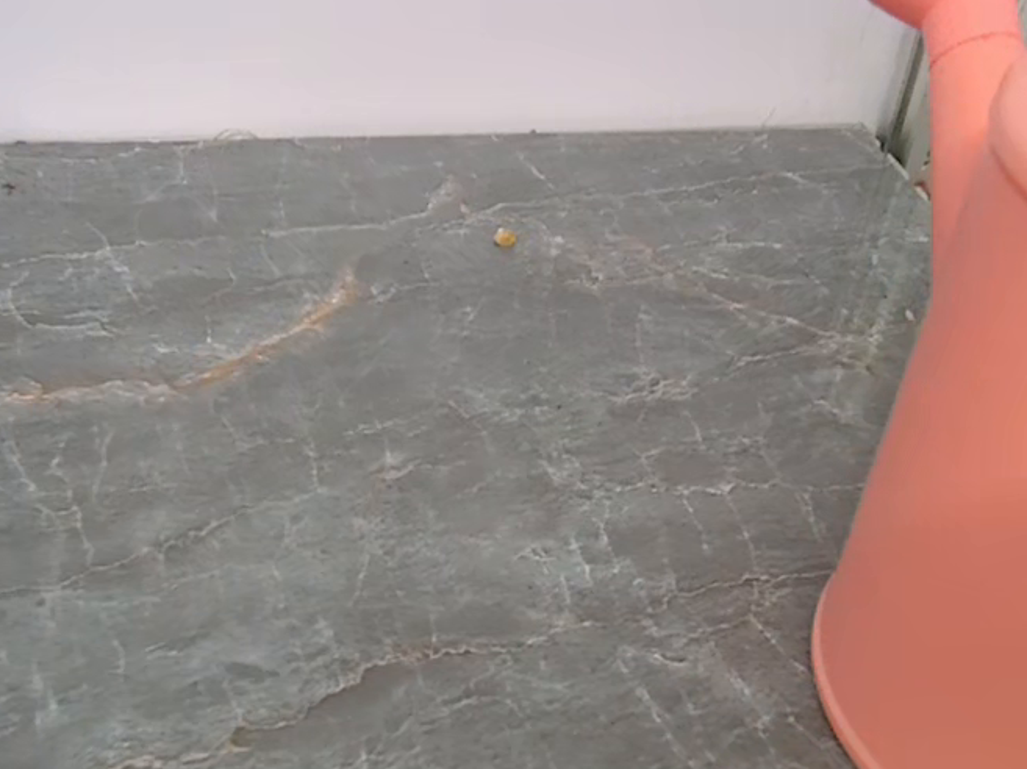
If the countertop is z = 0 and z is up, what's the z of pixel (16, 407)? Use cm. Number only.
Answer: 0.0
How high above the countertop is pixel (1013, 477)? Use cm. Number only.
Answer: 7.3
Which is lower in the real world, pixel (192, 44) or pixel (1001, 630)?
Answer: pixel (192, 44)
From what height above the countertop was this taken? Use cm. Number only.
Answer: 17.6
